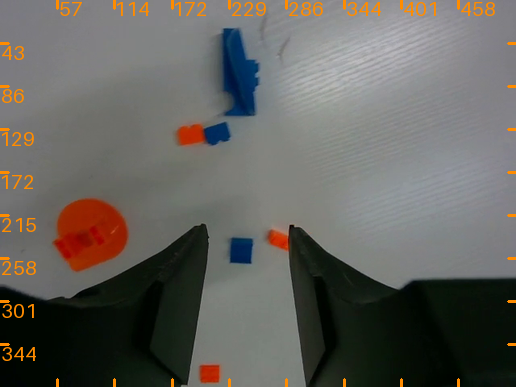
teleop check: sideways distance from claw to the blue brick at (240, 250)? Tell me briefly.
Maybe 0.007 m to the left.
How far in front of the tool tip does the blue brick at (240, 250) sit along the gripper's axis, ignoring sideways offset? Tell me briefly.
It's 0.032 m.
